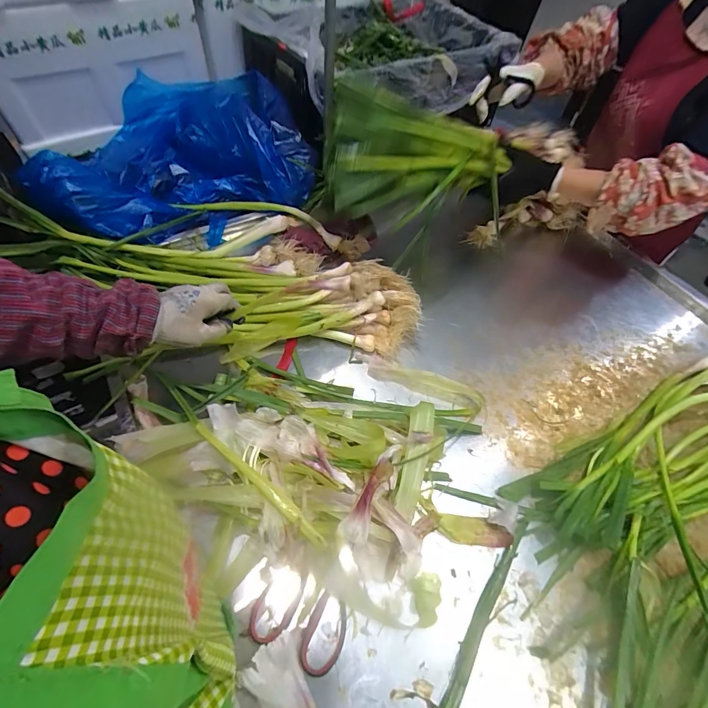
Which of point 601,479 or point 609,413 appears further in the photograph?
point 609,413

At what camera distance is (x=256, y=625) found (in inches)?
17.99

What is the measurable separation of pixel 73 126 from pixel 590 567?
1341mm

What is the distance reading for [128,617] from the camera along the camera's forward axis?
202 millimetres

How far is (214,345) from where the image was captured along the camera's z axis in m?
0.672

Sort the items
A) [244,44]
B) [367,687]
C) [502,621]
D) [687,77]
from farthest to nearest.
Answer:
[244,44], [687,77], [502,621], [367,687]

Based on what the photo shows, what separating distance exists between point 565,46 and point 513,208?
32.7 centimetres

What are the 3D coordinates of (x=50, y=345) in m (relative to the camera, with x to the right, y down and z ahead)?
(-0.328, -0.009, 0.416)

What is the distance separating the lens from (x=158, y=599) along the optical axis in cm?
23.3

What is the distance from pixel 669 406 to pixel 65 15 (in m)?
1.360

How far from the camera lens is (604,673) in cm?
46.1

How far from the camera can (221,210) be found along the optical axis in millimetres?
839

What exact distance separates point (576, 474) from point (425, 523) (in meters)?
0.258

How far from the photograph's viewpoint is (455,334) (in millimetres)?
732

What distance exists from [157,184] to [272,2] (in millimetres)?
603

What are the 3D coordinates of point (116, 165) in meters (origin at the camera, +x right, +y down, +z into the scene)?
(-0.514, -0.410, 0.829)

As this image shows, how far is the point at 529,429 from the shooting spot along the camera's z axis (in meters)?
0.631

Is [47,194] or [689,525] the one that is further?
[47,194]

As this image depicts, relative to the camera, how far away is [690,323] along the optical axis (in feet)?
2.530

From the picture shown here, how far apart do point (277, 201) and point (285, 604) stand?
2.436 ft

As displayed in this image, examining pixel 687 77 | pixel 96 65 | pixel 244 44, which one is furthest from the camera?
pixel 244 44

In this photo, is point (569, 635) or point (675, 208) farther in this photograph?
point (675, 208)

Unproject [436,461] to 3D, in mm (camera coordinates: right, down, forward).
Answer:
(122, 158, 570)
